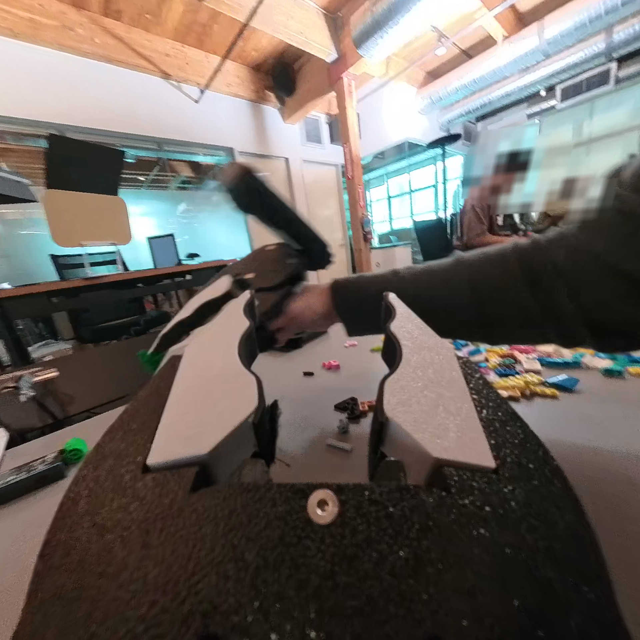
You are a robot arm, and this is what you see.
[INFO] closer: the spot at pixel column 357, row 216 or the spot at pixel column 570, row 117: The spot at pixel column 357, row 216.
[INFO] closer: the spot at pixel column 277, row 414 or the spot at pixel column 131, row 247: The spot at pixel column 277, row 414.
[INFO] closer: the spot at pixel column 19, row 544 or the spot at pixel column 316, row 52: The spot at pixel column 19, row 544.
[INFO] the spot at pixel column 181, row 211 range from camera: 3.6 metres.
